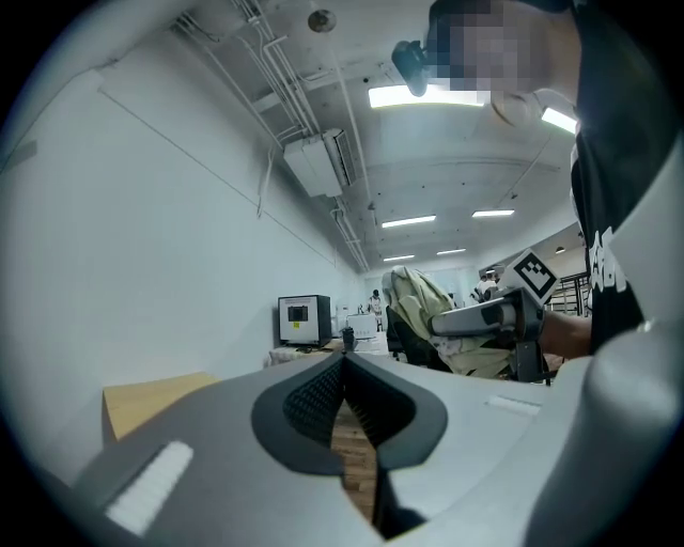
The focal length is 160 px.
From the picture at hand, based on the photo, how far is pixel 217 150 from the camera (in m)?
0.942

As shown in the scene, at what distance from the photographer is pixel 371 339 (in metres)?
1.573

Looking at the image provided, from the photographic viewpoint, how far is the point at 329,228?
4166 mm

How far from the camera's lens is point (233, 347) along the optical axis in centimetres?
100.1

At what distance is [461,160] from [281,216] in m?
3.551

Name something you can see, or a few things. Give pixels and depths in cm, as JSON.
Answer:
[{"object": "umbrella", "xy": [419, 305], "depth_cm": 19.8}]

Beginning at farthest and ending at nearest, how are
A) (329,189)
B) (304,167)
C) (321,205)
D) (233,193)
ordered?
1. (321,205)
2. (329,189)
3. (304,167)
4. (233,193)

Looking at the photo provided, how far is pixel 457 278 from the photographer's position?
5.768 meters

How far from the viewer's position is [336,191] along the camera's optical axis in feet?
8.041

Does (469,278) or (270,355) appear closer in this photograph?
(270,355)

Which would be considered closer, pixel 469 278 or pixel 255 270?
pixel 255 270

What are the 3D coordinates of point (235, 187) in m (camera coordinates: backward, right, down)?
(-1.185, -0.974, -0.768)

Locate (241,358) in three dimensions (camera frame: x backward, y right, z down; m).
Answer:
(-1.037, -0.799, 0.665)

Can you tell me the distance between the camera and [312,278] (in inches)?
104.54

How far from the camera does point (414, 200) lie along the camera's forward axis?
412.0 centimetres

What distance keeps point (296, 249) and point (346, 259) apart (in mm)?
3276

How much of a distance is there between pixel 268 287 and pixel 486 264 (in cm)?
769.1

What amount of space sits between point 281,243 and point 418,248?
614.2 centimetres
